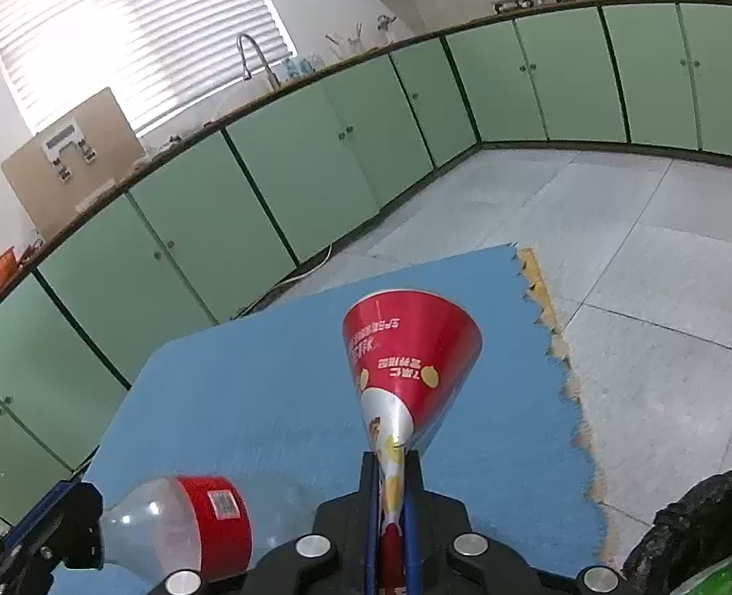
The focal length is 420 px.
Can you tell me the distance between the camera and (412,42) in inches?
75.30

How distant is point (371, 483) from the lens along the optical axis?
0.10 metres

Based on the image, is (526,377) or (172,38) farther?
(172,38)

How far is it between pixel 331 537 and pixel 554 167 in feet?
6.79

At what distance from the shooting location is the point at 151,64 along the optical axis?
1.66 m

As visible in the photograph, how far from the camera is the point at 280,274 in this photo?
1754 mm

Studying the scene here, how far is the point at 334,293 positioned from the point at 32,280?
4.250ft

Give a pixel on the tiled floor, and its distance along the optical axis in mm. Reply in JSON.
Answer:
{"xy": [698, 313], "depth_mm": 813}

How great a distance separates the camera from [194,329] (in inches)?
61.72

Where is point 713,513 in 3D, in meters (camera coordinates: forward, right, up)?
(0.281, 0.363, -0.211)

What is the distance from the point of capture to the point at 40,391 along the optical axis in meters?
1.19

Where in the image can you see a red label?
(221, 530)

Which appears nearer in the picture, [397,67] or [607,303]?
[607,303]

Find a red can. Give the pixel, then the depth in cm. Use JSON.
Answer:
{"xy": [409, 362], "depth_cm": 12.1}

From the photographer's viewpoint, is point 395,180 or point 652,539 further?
point 395,180

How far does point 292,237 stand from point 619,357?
1.34 metres

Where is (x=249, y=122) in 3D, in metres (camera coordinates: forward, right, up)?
(1.523, -0.460, 0.699)

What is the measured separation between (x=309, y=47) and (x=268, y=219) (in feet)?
4.07

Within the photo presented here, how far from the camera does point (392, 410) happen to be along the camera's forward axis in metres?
0.11

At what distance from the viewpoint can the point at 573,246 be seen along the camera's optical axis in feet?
4.11
